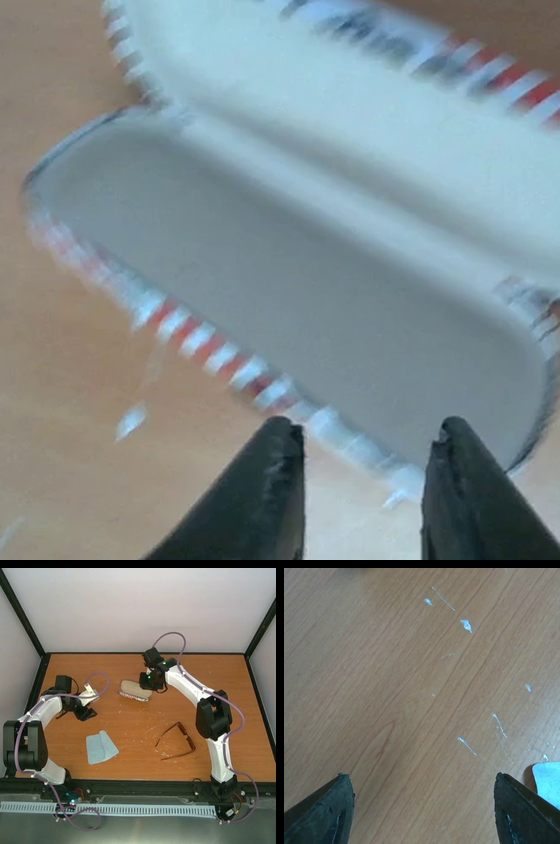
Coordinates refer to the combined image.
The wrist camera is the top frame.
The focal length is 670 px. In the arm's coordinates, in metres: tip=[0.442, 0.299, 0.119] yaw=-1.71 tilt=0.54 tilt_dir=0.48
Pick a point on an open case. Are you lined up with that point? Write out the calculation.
Open case: pixel (342, 200)
Going straight down, the gripper lands at: (476, 322)
Error right in the picture ≈ -0.041 m
Error up in the picture ≈ 0.032 m
Picture right, in the arm's axes = (cos(yaw), sin(yaw)) = (cos(-1.71), sin(-1.71)) = (-0.139, -0.990)
Picture up, in the arm's axes = (-sin(yaw), cos(yaw)) = (0.990, -0.139)
Move = error right × picture right + error up × picture up = -0.041 × (-0.139, -0.990) + 0.032 × (0.990, -0.139) = (0.037, 0.036) m
Target = tip + move = (0.442, 0.299) + (0.037, 0.036) = (0.479, 0.335) m
Distance to move = √(0.037² + 0.036²) = 0.052 m
Lined up (within 0.02 m)? 0.052 ≥ 0.02, so no
